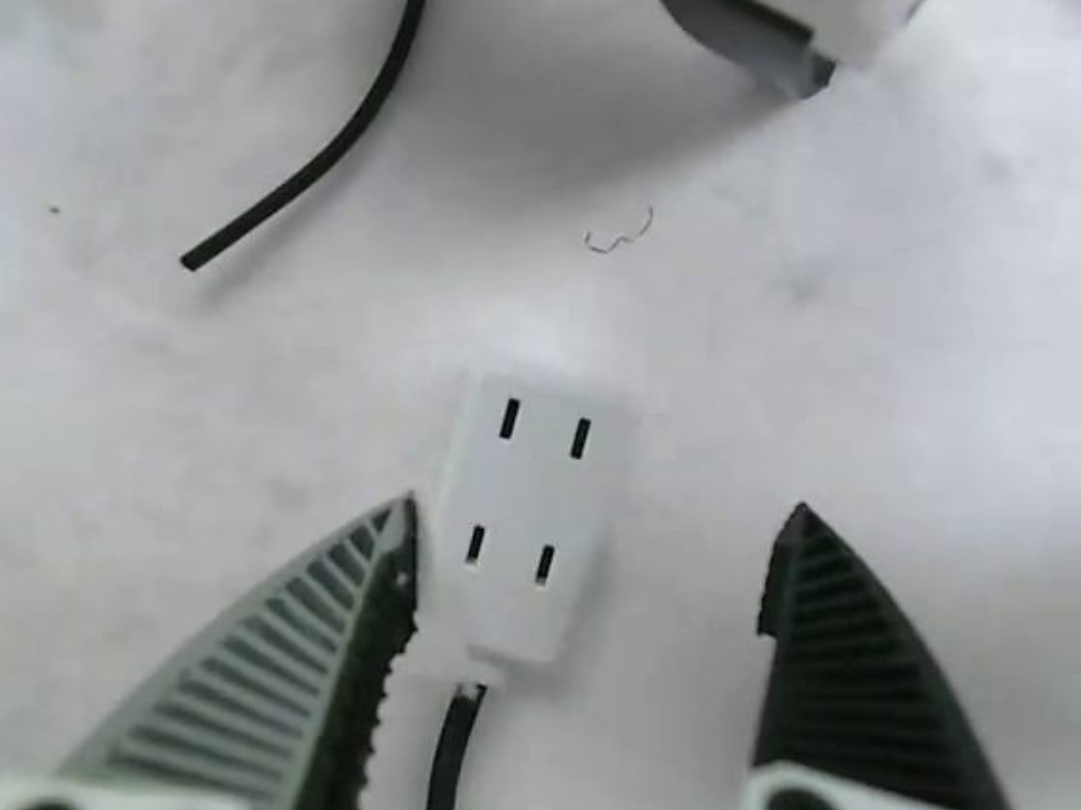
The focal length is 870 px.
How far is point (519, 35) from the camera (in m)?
0.156
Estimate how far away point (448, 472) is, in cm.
16.4
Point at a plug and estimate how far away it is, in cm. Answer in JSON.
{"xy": [530, 472], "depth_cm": 16.3}
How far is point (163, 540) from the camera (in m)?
0.170
